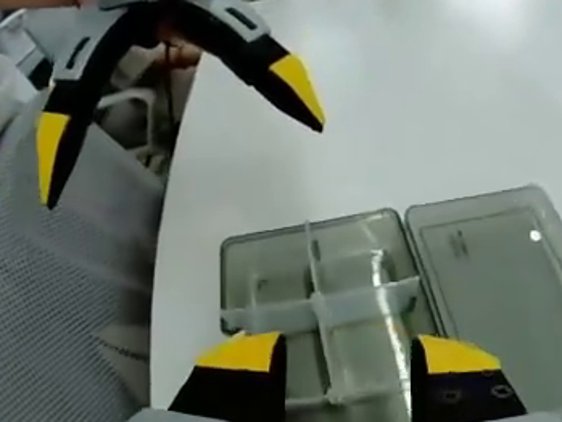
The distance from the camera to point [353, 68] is 39.0cm.
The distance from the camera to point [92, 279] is 24.3cm.
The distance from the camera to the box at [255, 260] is 22.1cm.
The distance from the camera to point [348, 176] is 28.6cm.
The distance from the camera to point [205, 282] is 25.5cm.
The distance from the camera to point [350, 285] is 22.5cm.
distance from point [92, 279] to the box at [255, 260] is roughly 14.1cm
